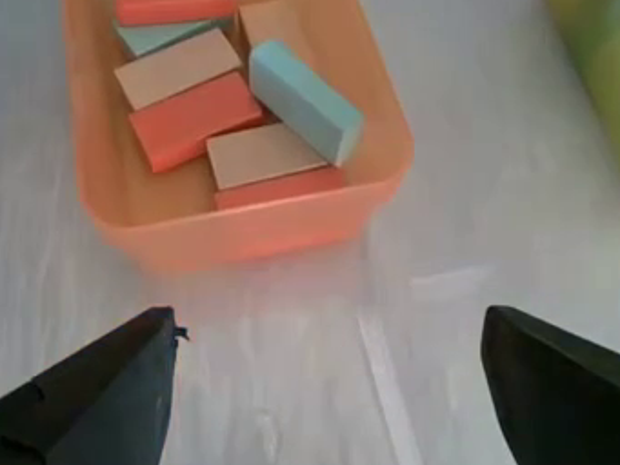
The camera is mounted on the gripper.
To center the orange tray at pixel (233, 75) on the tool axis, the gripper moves 2.8cm left and 2.8cm up.
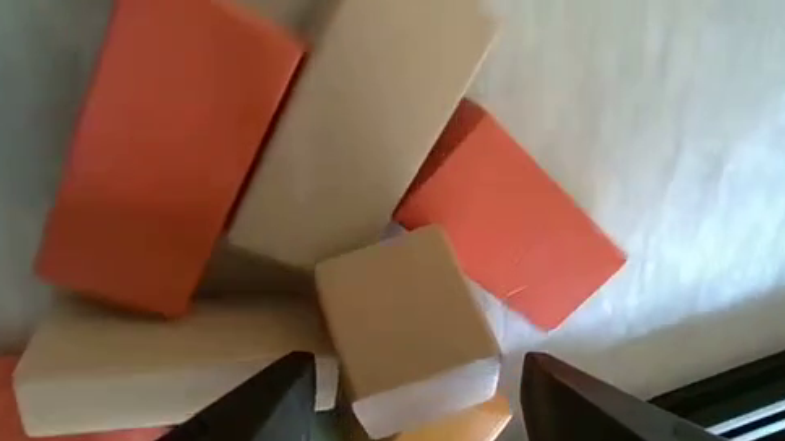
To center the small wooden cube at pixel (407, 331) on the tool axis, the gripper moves 0.3cm left and 1.7cm up.
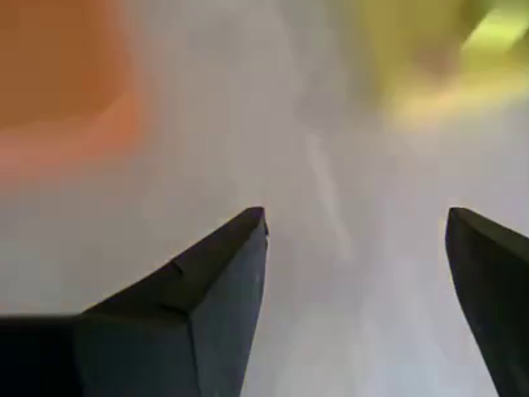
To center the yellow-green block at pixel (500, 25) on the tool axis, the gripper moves 10.1cm right and 4.3cm up.
